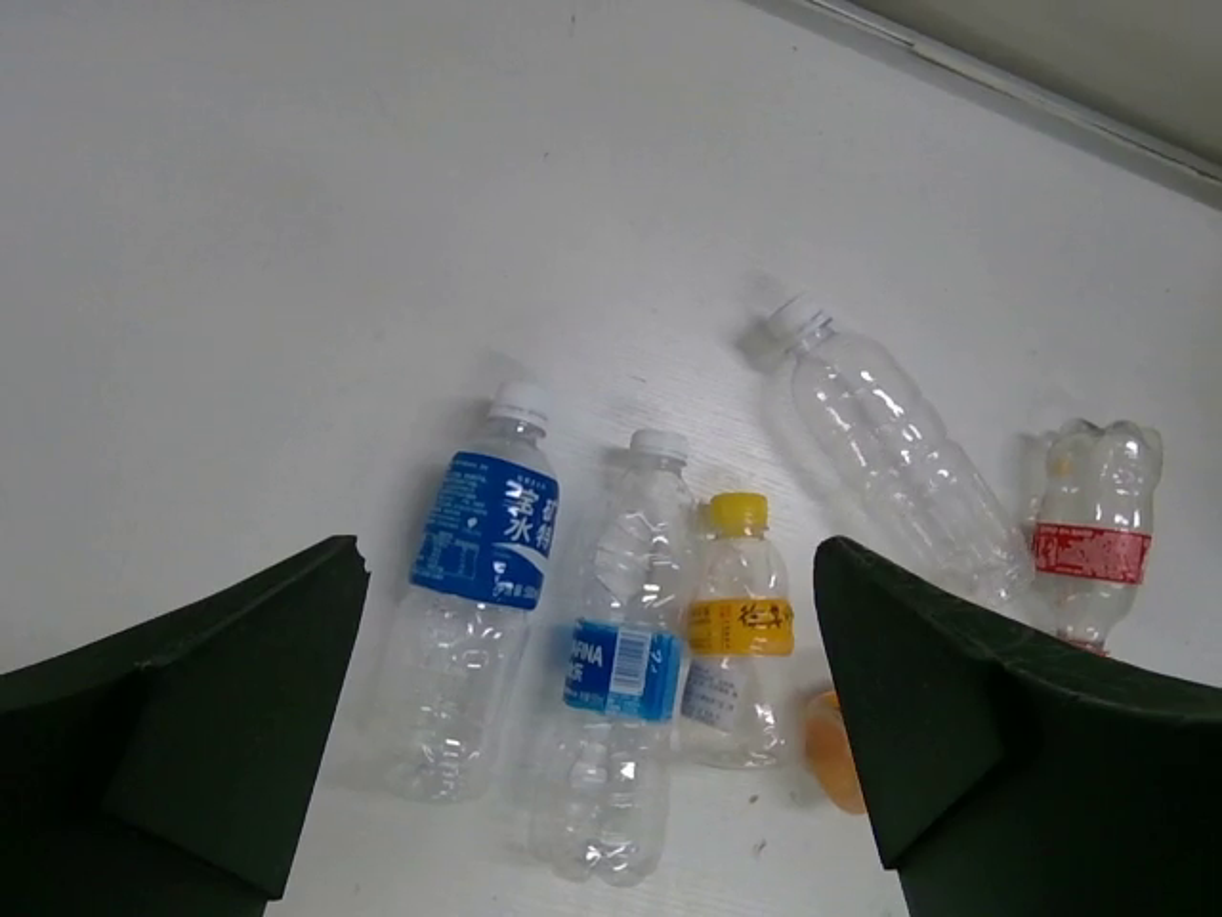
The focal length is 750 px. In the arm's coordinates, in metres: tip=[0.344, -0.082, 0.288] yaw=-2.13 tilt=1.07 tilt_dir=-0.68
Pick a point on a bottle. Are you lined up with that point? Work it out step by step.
Bottle: pixel (600, 807)
Where the gripper would land, going straight down: (507, 577)
Gap right in the picture ≈ 0.056 m
Gap up in the picture ≈ -0.124 m
Picture right, in the arm's axes = (cos(yaw), sin(yaw)) = (cos(-2.13), sin(-2.13)) = (-0.531, -0.848)
Picture up, in the arm's axes = (-sin(yaw), cos(yaw)) = (0.848, -0.531)
Move = gap right * picture right + gap up * picture up = 0.056 * (-0.531, -0.848) + (-0.124) * (0.848, -0.531) = (-0.135, 0.018) m
New position = tip + move = (0.344, -0.082) + (-0.135, 0.018) = (0.209, -0.064) m
Length of the move = sqrt((-0.135)^2 + 0.018^2) = 0.136 m
Lined up (within 0.02 m)? 0.136 >= 0.02, so no
